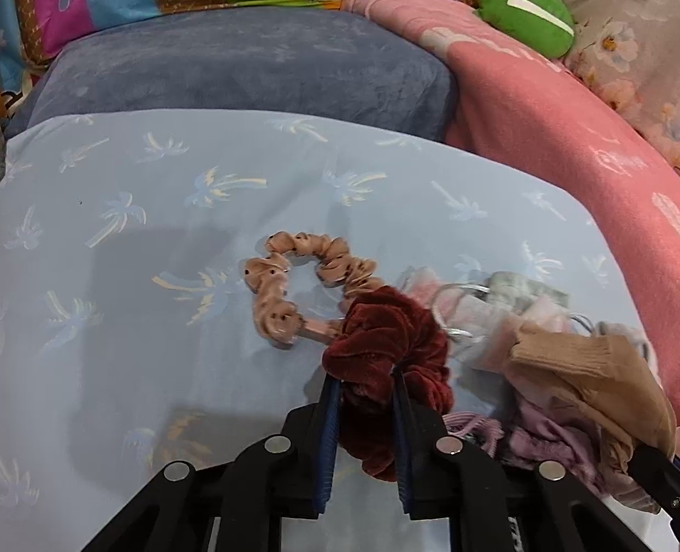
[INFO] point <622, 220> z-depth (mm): 323
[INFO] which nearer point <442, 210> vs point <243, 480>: point <243, 480>
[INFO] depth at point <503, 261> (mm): 233
